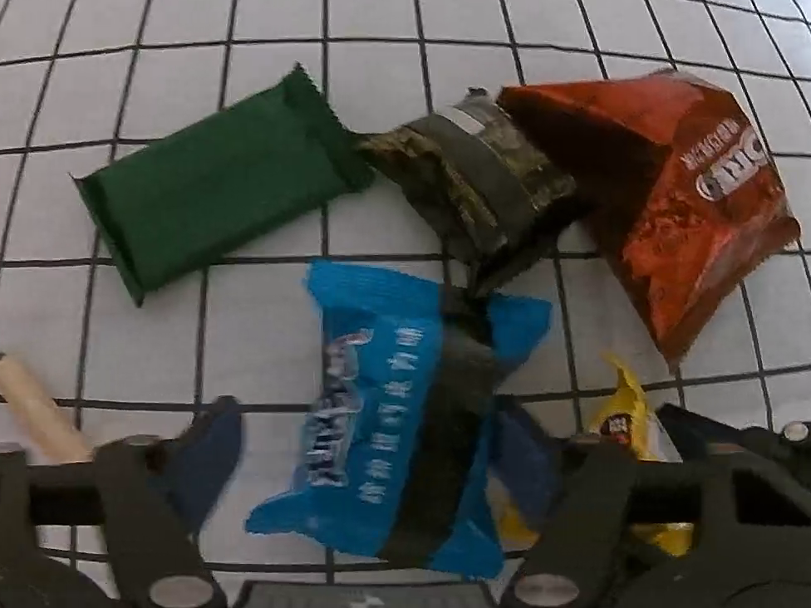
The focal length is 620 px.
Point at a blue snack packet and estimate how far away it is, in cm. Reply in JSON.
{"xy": [396, 435], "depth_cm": 13.3}
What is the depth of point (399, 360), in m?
0.136
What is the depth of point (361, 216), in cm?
20.1
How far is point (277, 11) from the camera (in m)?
0.237
